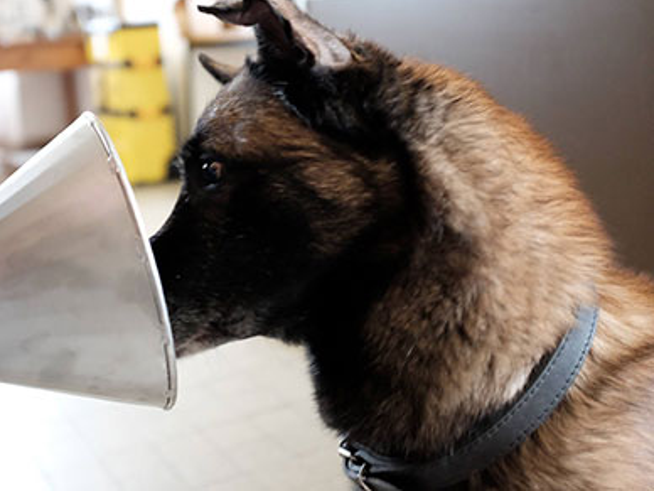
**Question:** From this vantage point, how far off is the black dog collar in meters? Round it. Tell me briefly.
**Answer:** The distance between the lens and the black dog collar is 0.79 metres.

